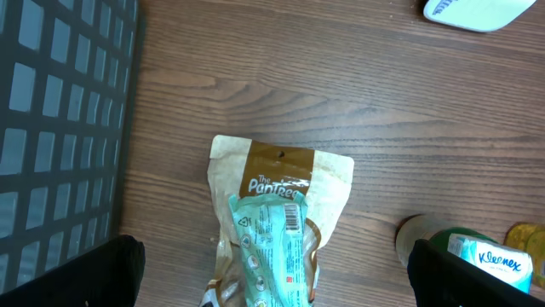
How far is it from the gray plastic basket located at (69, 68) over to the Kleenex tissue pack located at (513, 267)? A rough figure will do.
0.35 m
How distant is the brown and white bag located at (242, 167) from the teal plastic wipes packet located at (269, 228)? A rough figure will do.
0.07 m
